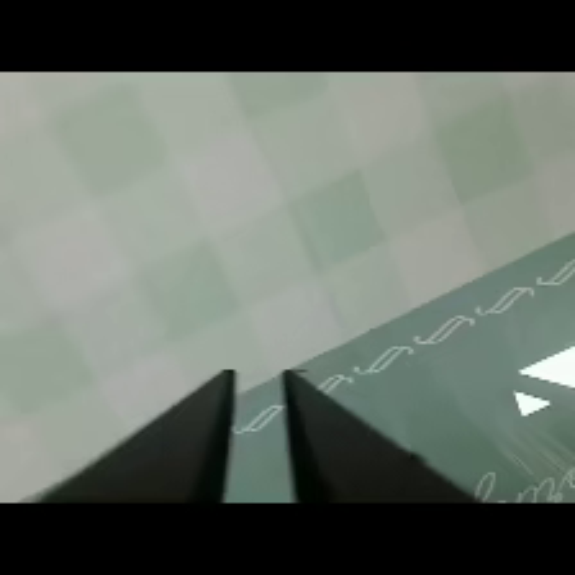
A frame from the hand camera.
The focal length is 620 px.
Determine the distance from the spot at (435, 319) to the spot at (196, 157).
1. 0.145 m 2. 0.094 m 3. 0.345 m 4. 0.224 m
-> 1
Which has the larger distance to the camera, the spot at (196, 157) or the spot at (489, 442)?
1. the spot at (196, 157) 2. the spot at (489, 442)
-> 2
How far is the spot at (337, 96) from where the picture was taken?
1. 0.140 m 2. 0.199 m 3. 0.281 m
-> 3
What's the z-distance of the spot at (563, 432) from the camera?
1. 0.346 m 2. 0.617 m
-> 1
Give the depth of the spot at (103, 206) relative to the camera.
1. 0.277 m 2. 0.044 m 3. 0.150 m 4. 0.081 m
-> 1
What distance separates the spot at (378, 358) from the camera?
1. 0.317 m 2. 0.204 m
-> 1
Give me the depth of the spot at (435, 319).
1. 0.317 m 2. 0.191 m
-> 1
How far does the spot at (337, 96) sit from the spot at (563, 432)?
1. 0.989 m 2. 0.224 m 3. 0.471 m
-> 2
